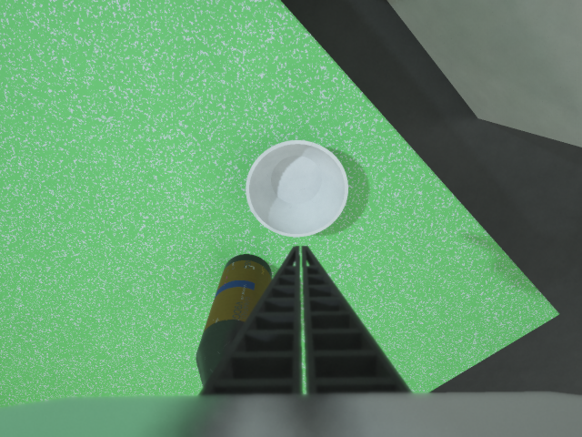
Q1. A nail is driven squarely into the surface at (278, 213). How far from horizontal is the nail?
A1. About 34°

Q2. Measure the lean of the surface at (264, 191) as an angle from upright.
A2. About 37°

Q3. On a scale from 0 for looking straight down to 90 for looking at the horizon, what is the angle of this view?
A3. About 25°

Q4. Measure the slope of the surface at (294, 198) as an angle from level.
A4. About 0°

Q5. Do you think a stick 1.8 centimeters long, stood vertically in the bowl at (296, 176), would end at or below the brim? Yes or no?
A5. Yes

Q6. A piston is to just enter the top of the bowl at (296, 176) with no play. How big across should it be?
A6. About 10.0 centimeters

